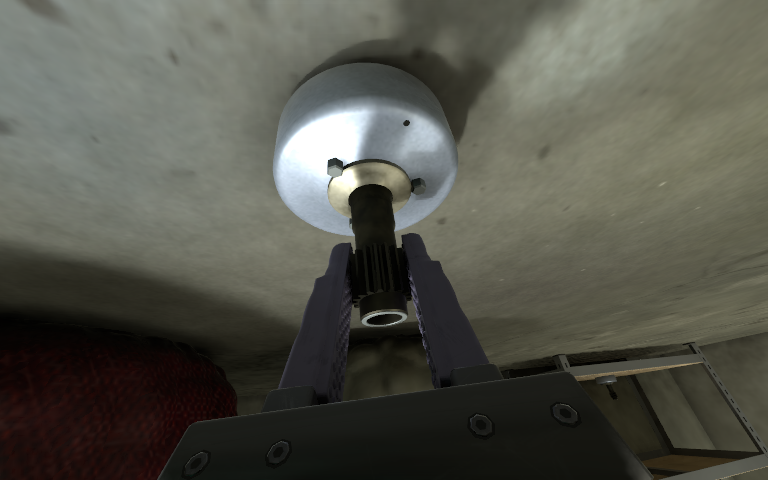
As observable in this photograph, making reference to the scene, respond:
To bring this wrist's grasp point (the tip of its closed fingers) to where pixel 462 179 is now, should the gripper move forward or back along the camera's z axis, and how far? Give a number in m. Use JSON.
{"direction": "forward", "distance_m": 0.073}

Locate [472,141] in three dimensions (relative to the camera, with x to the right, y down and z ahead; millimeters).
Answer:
(65, -73, 208)

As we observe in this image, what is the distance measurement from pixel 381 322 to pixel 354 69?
0.13 m

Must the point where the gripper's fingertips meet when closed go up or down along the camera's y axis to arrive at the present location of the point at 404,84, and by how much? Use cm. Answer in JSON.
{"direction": "up", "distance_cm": 8.5}

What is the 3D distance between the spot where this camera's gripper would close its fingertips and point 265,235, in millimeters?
157

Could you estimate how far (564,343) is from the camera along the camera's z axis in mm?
1062

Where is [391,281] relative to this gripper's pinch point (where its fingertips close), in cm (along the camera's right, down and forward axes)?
(0.7, 1.2, -4.3)

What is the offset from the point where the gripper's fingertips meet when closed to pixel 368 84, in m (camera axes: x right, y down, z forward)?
(-0.004, -0.081, -0.033)

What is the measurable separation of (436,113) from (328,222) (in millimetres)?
100

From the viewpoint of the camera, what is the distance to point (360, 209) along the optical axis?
152 mm

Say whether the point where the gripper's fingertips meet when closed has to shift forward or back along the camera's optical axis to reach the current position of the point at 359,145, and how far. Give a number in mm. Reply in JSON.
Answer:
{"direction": "back", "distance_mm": 23}

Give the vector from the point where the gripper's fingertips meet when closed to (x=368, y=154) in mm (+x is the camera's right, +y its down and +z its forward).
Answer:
(-5, -52, -19)

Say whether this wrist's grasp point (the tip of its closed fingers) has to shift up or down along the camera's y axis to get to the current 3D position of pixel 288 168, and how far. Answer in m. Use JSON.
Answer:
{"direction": "up", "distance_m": 0.046}

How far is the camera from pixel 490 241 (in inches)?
13.29

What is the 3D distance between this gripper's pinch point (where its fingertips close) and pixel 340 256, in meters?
0.03

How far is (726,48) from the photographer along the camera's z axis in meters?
0.17

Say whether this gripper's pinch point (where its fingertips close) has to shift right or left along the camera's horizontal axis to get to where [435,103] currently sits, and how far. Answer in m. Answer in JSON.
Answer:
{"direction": "right", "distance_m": 0.032}

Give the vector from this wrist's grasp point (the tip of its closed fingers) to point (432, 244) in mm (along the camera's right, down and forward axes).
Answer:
(60, -1, 160)

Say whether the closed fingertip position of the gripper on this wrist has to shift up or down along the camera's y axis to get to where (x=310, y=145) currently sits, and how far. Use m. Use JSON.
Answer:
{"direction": "up", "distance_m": 0.055}

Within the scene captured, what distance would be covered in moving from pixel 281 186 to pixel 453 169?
0.10 metres
